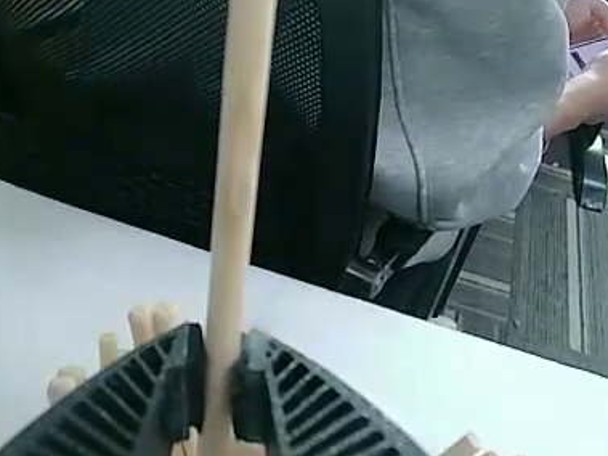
(1) From where this photo was taken, how far away is the point at (x=535, y=328)?
Solution: 152.0 cm from the camera.
(2) Which has the lower depth value, the point at (x=328, y=424) or the point at (x=437, y=100)?
Solution: The point at (x=328, y=424) is closest.
(3) How much distance separates the camera from the point at (x=441, y=151)?
Solution: Around 55.6 cm.
